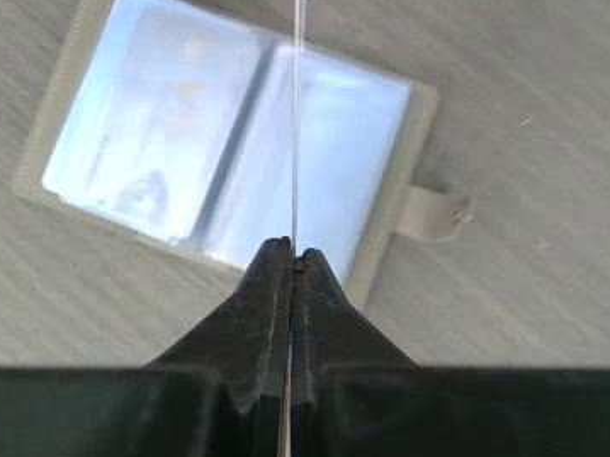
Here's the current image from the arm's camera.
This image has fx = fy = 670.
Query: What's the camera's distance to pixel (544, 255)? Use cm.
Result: Pixel (544, 255) sits about 28.4 cm away.
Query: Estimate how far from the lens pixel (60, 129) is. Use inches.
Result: Estimated at 11.1 in.
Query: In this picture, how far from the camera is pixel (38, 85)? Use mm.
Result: About 284 mm.
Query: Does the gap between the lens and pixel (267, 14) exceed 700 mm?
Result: no
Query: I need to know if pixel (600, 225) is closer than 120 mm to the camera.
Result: no
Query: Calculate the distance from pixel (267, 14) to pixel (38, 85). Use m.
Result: approx 0.104 m
